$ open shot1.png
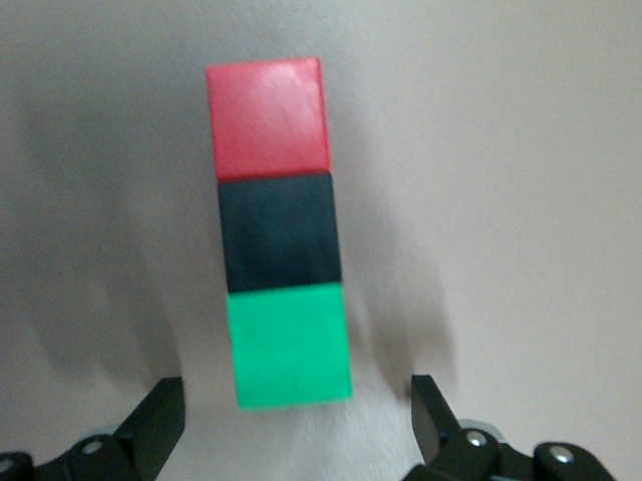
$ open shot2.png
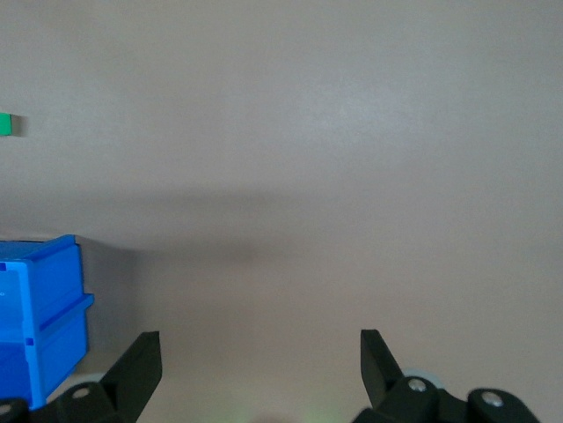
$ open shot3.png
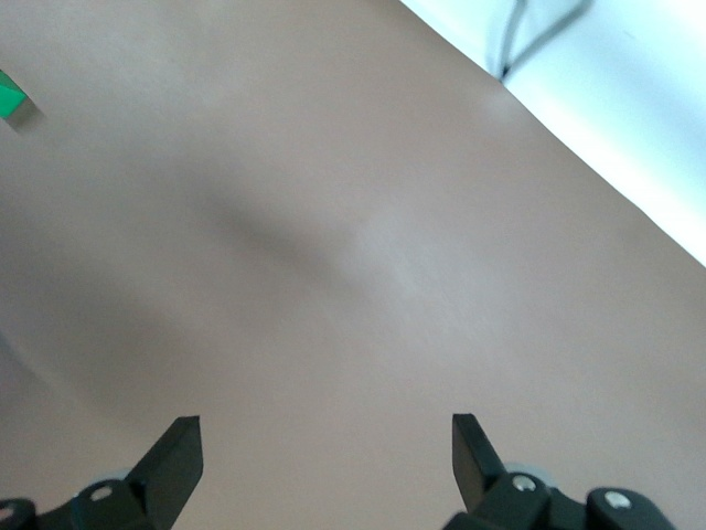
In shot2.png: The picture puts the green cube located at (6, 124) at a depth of 58.1 centimetres.
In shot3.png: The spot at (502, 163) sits 47.2 centimetres from the camera.
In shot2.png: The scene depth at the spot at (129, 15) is 55.1 centimetres.
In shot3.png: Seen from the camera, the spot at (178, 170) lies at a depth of 46.9 centimetres.
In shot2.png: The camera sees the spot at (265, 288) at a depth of 62.8 centimetres.
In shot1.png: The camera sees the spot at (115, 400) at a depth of 15.0 centimetres.
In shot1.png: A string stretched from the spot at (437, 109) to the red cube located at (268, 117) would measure 7.9 centimetres.
